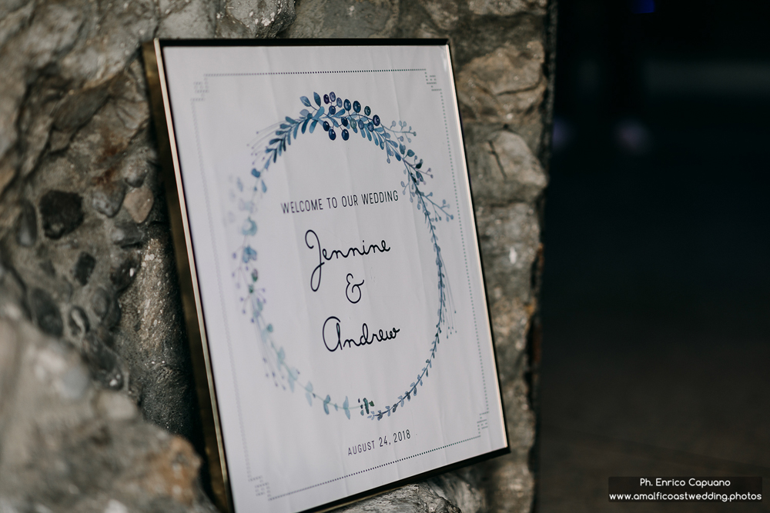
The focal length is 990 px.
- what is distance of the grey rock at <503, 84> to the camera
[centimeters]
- Somewhere near 103.7 centimeters.
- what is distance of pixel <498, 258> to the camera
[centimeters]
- Somewhere near 106.1 centimeters.
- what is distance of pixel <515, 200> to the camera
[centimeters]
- Somewhere near 106.1 centimeters.
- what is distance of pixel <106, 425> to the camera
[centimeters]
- Somewhere near 66.9 centimeters.
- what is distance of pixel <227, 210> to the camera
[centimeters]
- Somewhere near 76.0 centimeters.
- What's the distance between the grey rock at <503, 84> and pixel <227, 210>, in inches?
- Looks like 15.6 inches.
